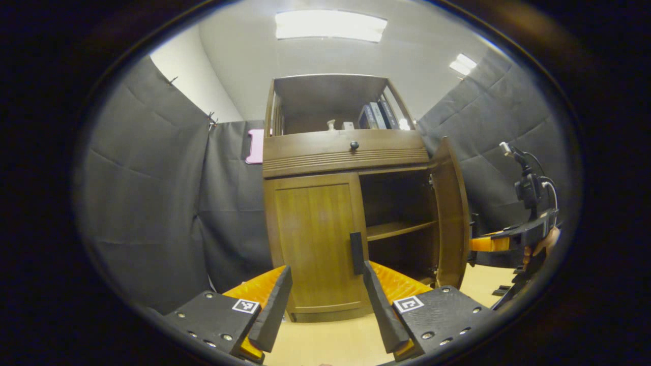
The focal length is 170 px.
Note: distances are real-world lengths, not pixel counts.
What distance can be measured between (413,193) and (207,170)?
1277mm

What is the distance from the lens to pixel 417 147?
1.619 feet

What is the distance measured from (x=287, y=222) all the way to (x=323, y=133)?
320 millimetres

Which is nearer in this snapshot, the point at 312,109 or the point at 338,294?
the point at 338,294

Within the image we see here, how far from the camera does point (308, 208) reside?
0.428m

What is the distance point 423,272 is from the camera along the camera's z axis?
49.4 cm

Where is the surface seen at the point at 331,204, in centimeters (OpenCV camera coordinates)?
(2.2, 6.1, 43.9)

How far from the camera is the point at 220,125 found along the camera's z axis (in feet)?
3.375

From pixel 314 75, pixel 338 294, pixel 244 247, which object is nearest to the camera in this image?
pixel 338 294

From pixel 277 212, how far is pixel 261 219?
25.60 inches

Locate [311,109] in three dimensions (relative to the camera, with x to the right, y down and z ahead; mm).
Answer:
(-76, -526, 906)

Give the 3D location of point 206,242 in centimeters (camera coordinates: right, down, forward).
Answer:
(-81.9, 45.8, 85.3)

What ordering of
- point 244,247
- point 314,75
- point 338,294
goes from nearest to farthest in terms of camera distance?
point 338,294, point 314,75, point 244,247

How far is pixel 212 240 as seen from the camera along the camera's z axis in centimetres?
87.0

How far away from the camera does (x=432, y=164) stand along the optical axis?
0.456m

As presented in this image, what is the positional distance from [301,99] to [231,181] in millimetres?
747

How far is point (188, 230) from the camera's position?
27.93 inches

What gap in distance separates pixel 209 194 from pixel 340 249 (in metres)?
0.998

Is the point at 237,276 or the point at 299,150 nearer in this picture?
the point at 299,150

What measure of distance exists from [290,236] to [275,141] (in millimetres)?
324

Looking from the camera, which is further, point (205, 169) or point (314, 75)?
point (205, 169)

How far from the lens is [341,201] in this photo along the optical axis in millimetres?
444

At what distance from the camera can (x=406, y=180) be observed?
2.166 ft
